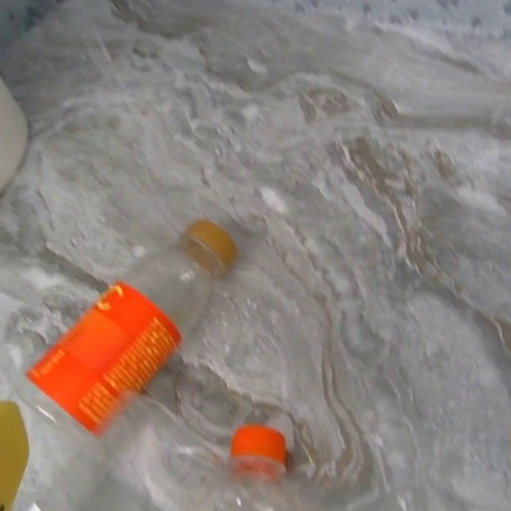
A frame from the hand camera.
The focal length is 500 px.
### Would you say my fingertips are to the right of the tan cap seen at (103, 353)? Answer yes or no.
yes

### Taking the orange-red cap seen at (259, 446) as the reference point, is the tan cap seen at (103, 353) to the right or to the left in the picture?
left

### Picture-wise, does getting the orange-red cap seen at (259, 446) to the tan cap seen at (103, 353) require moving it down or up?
up

